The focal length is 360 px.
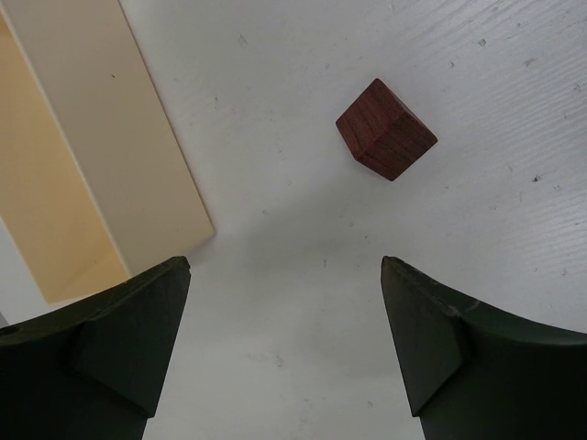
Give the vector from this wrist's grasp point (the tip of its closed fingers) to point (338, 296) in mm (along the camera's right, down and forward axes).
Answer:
(31, 26, 61)

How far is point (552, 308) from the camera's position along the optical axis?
17.0 centimetres

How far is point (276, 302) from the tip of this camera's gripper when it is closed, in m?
0.09

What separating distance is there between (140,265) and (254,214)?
71 mm

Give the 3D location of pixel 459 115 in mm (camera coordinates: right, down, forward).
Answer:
(73, -49, 158)

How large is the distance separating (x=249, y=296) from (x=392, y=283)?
123 mm

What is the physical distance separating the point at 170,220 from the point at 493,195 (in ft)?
0.53

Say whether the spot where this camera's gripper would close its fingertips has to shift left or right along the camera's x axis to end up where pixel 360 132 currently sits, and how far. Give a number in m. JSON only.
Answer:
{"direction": "right", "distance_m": 0.035}

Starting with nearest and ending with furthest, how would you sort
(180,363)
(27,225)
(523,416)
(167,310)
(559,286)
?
(523,416) → (167,310) → (559,286) → (27,225) → (180,363)

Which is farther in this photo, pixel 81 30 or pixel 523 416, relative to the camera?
pixel 81 30

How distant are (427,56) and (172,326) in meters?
0.15

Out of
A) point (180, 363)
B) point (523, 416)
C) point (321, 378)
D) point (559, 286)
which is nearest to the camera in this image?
point (523, 416)

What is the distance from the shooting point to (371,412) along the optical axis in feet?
0.76

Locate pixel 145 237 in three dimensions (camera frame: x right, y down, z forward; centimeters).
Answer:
(-7.4, 0.6, 17.5)

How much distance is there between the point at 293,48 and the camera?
0.17 metres

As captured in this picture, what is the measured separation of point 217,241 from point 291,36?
0.413 ft

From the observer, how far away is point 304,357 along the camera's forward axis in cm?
23.5

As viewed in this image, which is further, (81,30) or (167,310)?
(81,30)

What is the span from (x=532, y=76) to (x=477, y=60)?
22 mm

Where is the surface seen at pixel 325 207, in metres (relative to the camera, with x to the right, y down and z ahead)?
(0.016, -0.010, 0.196)

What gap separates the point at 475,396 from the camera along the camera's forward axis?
2.81 inches

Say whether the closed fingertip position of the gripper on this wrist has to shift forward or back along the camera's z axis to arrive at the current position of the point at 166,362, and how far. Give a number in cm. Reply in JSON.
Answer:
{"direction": "back", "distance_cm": 2.2}

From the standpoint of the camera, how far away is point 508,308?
0.18 metres

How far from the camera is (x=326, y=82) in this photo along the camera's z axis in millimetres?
174

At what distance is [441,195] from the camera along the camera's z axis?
17.2 cm

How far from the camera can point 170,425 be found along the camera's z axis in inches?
12.40

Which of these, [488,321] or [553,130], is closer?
[488,321]
